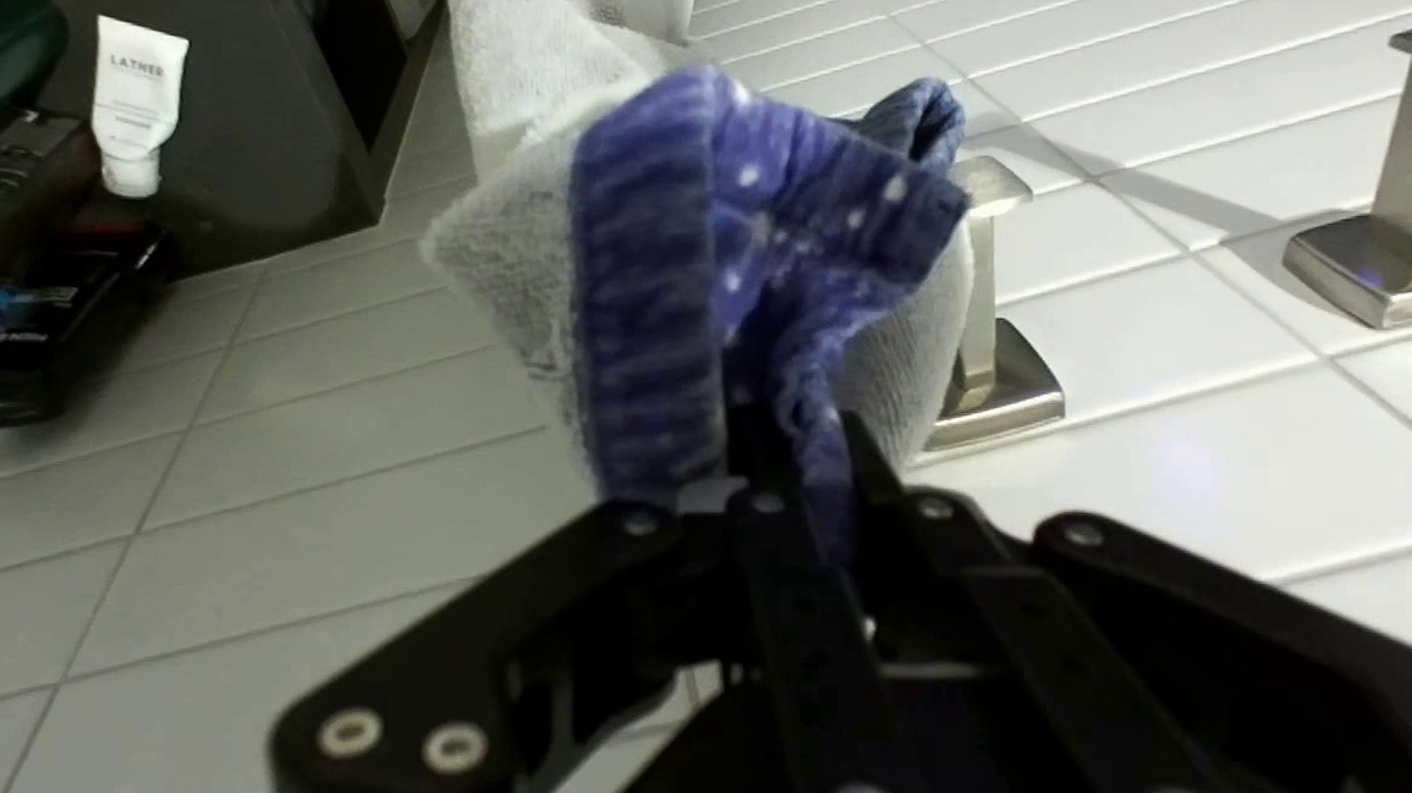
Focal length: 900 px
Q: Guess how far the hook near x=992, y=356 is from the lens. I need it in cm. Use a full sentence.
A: The distance between the lens and the hook near x=992, y=356 is 29.8 cm.
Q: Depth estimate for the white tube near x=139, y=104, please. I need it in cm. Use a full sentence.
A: The range from the camera to the white tube near x=139, y=104 is 52.2 cm.
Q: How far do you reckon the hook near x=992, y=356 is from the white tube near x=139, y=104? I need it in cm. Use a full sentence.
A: The 3D distance between the hook near x=992, y=356 and the white tube near x=139, y=104 comes to 49.1 cm.
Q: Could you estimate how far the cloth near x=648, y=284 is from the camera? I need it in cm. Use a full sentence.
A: The cloth near x=648, y=284 is at a depth of 13.7 cm.
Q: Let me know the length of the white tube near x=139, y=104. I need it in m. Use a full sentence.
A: Tip to tip, the white tube near x=139, y=104 measures about 0.099 m.
